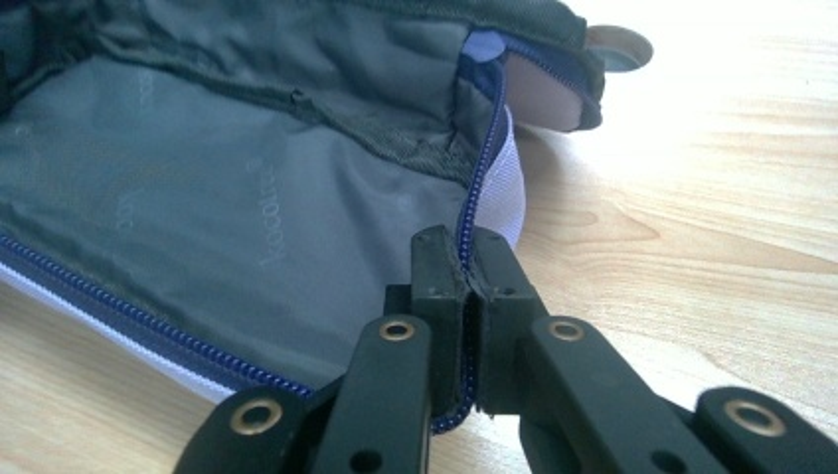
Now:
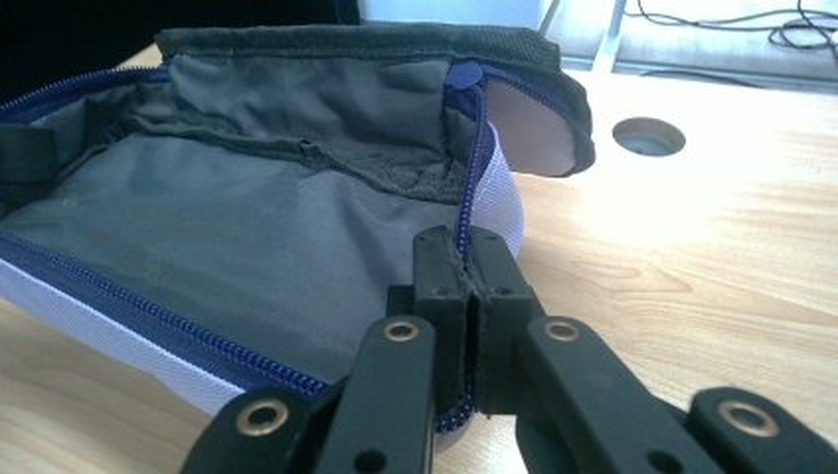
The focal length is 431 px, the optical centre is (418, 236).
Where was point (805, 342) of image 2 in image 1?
[793, 295]
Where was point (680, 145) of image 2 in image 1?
[647, 58]
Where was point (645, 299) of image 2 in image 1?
[603, 251]
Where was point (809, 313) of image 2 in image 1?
[797, 257]
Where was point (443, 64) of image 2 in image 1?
moved
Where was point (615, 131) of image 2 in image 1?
hidden
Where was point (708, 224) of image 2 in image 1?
[679, 153]
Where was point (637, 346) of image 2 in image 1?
[592, 313]
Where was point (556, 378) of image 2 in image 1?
on the gripper
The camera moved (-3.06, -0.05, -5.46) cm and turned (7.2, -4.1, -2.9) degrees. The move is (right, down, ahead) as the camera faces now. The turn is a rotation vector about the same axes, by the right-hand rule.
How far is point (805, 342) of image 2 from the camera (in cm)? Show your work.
In image 1: (793, 295)
Lens distortion: small
Without the rotation = (793, 295) rotated by (-7.2, 4.1, 2.9) degrees = (858, 380)
Disparity in x = 858 - 805 = 53 px
Pixels from centre = 858 - 418 = 440 px
Depth = (focal length × move right - pixels from centre × move ahead) / disparity = (431 × (-3.06) - 440 × (-5.46)) / 53 = (-1318.86 - (-2402.4)) / 53 = 1083.54 / 53 = 20.4 cm
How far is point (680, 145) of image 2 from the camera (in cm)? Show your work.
In image 1: (647, 58)
Lens distortion: small
Without the rotation = (647, 58) rotated by (-7.2, 4.1, 2.9) degrees = (685, 125)
Disparity in y = 125 - 145 = -20 px
Pixels from centre = 125 - 236 = -111 px
Depth = (focal length × move down - pixels from centre × move ahead) / disparity = (431 × (-0.05) - (-111) × (-5.46)) / (-20) = (-21.55 - 606.06) / (-20) = -627.61 / (-20) = 31.4 cm
